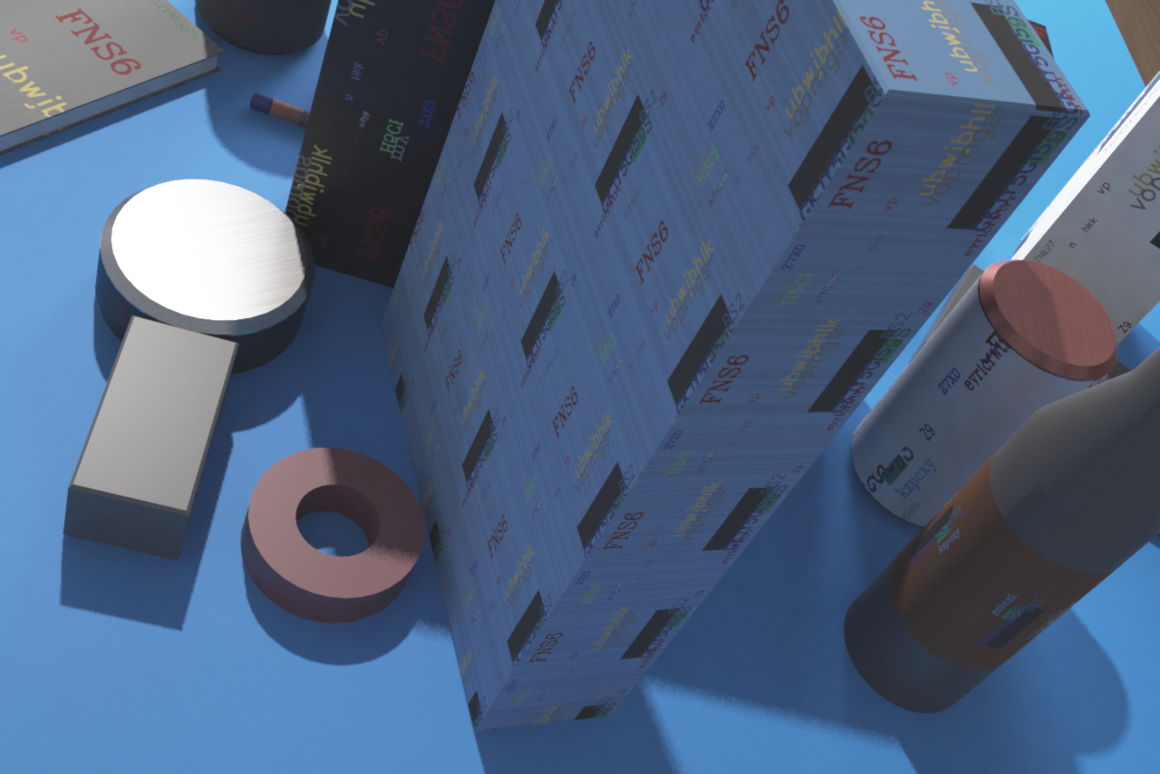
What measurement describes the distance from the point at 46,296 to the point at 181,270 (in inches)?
2.40

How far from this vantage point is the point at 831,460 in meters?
0.651

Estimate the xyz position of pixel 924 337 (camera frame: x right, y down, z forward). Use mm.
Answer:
(182, -26, 724)

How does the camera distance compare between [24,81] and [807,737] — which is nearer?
[807,737]

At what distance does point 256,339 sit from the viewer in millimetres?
548

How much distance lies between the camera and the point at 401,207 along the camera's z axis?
0.587 metres

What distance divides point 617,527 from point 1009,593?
0.185m

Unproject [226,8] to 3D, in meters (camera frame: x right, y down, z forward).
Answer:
(-0.173, -0.185, 0.672)

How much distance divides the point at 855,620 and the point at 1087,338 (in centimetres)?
15.2

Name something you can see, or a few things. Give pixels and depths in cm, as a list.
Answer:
- box (680,295): 36.0 cm
- can (207,266): 55.0 cm

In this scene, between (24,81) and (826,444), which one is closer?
(826,444)

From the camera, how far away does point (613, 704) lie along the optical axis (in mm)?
516

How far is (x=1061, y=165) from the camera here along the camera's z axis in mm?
889

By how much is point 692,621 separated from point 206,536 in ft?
0.648

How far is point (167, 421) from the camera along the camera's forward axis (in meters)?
0.501

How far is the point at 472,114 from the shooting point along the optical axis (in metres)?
0.500

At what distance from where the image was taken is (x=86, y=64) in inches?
24.81

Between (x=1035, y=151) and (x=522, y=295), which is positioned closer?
(x=1035, y=151)
